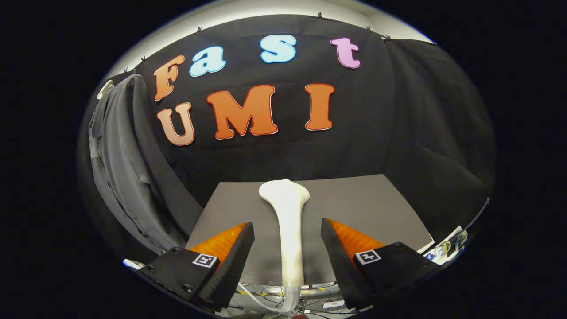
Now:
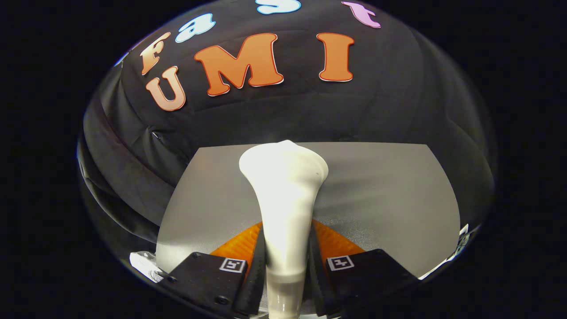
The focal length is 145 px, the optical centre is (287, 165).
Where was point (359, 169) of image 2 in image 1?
[330, 192]
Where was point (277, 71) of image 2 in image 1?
[273, 123]
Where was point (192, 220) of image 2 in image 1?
[223, 225]
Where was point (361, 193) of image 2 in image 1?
[332, 204]
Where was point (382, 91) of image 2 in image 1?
[356, 133]
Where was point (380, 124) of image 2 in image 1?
[357, 162]
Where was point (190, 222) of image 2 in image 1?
[221, 226]
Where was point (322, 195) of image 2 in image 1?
[309, 206]
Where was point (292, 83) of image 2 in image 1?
[284, 133]
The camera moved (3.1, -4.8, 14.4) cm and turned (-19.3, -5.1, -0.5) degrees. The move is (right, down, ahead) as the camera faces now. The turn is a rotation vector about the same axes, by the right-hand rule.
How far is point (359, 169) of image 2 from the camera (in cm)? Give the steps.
Match in image 1: (330, 192)
Lens distortion: too large to triangulate
Depth ≈ 20.7 cm
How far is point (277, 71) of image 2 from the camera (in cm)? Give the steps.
Match in image 1: (273, 123)
Lens distortion: too large to triangulate
Depth ≈ 48.4 cm
